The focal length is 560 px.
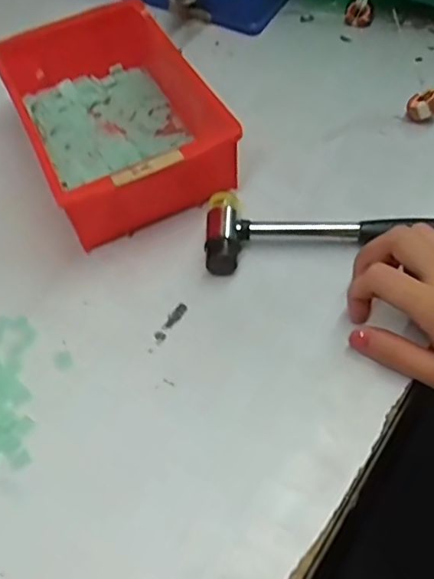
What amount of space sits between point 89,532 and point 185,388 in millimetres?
98

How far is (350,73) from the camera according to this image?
0.52 m

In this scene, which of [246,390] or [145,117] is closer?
[246,390]

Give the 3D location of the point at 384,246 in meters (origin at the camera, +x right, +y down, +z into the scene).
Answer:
(0.102, -0.026, 0.342)

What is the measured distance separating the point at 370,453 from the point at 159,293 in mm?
171

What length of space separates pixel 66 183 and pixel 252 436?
9.65 inches

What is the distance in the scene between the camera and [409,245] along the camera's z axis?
13.20 inches

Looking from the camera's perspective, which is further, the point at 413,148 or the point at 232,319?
the point at 413,148

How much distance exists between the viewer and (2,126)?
444 millimetres

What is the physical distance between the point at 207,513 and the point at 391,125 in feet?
1.10

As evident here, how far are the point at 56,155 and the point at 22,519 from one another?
279mm

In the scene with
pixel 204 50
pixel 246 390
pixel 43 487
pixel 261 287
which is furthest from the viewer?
pixel 204 50

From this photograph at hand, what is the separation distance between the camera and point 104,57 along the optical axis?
0.50m

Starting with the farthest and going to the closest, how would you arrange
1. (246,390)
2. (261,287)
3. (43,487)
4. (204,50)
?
1. (204,50)
2. (261,287)
3. (246,390)
4. (43,487)

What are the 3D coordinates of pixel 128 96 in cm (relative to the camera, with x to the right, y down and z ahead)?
(-7.8, -16.9, 49.4)

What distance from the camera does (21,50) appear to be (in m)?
0.47

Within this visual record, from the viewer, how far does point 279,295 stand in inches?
14.88

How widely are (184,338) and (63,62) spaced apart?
11.14 inches

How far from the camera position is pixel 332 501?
0.981 feet

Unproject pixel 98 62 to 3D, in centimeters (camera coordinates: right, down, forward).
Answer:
(-10.5, -20.0, 49.8)

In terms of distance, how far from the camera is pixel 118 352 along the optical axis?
1.187ft

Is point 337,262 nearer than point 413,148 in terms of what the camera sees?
Yes

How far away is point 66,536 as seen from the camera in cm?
29.8
